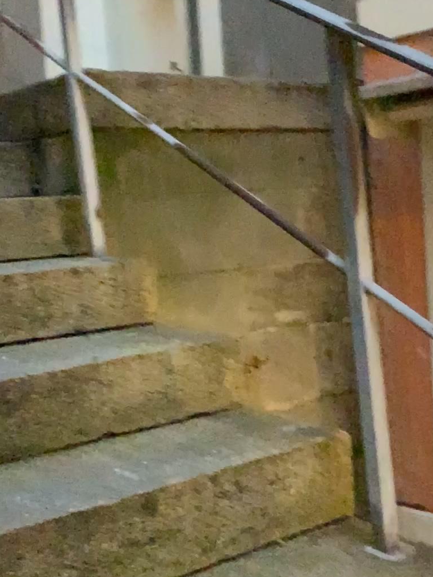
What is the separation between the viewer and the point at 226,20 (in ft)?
11.4

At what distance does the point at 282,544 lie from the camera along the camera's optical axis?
1675mm

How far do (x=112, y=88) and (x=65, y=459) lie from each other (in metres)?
1.28

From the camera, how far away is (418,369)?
2946 mm

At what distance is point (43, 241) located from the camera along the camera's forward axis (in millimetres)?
2396

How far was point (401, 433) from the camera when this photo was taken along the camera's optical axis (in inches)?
119

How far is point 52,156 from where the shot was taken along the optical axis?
256 cm

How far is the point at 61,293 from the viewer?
2097 mm

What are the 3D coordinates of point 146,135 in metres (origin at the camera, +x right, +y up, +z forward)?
(-0.20, 0.43, 2.53)

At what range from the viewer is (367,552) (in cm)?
162

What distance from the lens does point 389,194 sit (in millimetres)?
2976

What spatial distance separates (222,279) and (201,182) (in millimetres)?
316

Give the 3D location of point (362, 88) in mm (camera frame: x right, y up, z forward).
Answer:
(456, 622, 2808)

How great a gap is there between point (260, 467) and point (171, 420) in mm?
317

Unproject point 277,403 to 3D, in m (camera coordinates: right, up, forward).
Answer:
(0.19, -0.36, 2.89)

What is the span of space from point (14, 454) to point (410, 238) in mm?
1697
